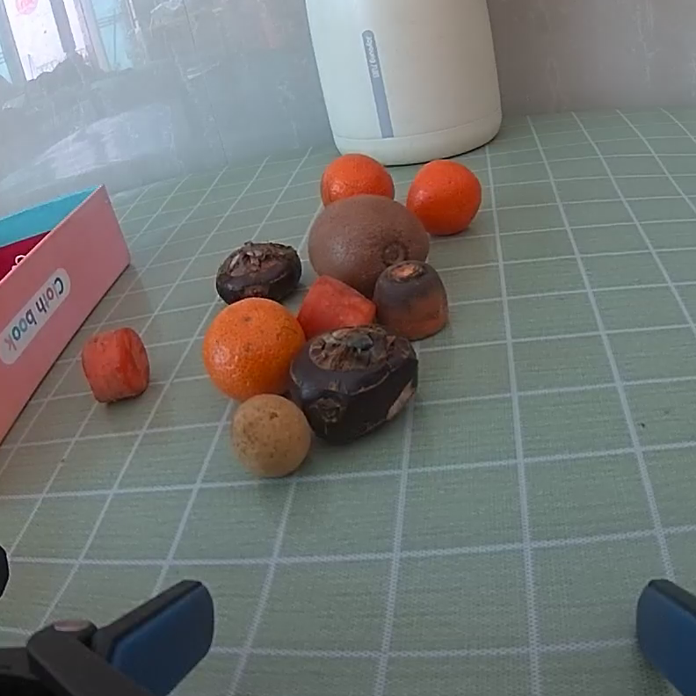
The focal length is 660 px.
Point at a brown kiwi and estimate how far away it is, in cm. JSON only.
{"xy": [366, 243], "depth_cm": 26.8}
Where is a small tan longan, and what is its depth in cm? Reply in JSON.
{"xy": [270, 437], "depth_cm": 20.0}
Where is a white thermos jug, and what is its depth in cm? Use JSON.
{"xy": [400, 13], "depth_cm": 36.1}
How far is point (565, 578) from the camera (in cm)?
16.9
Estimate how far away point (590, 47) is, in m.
0.468
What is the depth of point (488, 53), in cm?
40.7
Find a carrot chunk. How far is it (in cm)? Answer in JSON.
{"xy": [116, 365], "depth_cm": 25.2}
